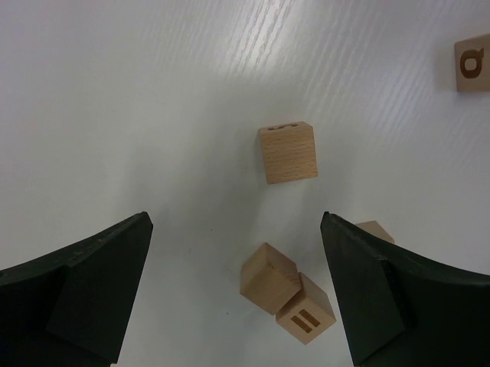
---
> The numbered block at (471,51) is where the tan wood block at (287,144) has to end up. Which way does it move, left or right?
right
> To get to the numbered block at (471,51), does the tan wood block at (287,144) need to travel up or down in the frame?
up
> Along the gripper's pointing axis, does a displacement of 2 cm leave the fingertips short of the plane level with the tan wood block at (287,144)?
yes
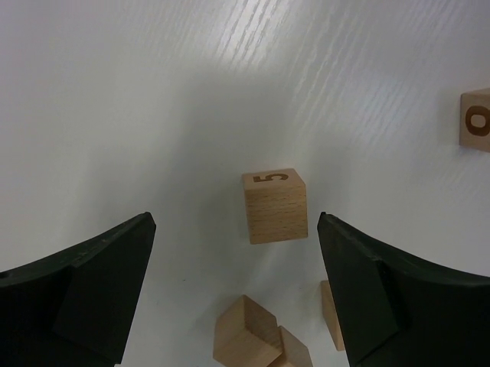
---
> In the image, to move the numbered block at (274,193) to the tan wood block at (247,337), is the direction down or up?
down
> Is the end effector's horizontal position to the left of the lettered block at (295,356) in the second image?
yes
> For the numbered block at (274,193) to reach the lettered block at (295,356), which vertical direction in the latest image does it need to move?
down
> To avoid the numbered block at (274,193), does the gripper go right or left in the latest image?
left
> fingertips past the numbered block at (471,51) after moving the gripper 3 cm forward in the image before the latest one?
no
